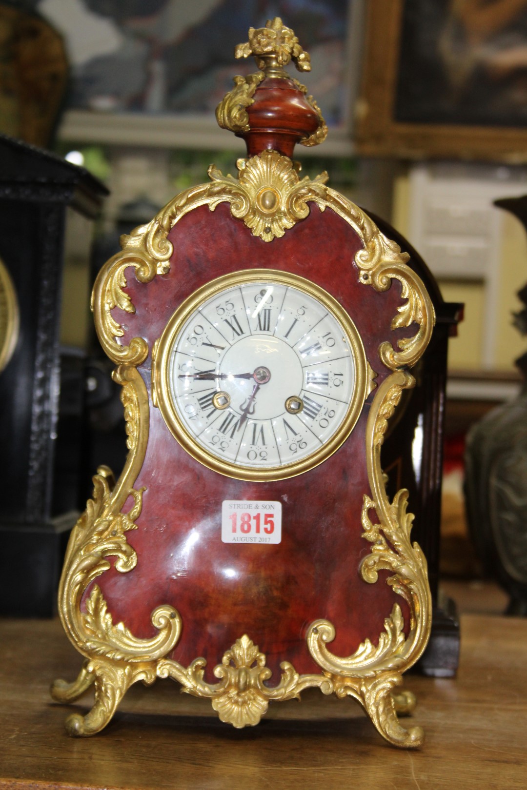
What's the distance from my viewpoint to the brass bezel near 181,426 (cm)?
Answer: 69.7 cm
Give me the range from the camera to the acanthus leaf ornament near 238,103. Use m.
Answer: 0.707 m
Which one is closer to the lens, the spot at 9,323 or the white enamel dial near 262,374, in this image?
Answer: the white enamel dial near 262,374
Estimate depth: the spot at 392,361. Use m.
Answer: 0.702 m
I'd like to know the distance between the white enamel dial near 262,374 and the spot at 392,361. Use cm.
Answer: 6.8 cm
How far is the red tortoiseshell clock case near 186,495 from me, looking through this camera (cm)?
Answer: 70.2 cm
